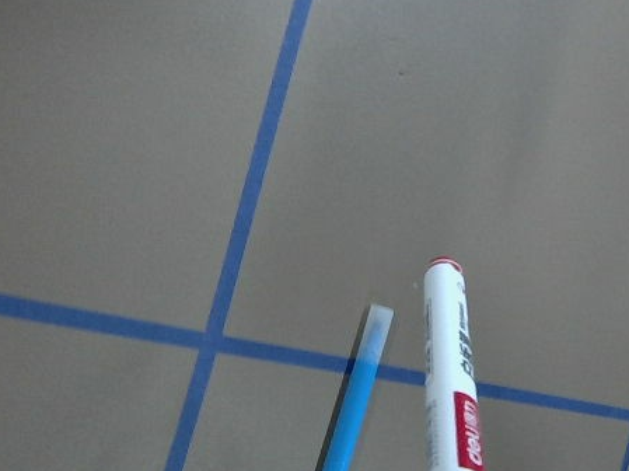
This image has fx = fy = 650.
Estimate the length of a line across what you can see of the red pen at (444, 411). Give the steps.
Physical size ≈ 1.5 cm
Edge pixels: (426, 412), (478, 411)
Size in the image = √((478 − 426)² + (412 − 411)²) = 52 px
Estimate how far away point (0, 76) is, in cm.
30.0
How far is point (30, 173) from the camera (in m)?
0.311
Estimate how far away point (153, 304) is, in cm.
34.8
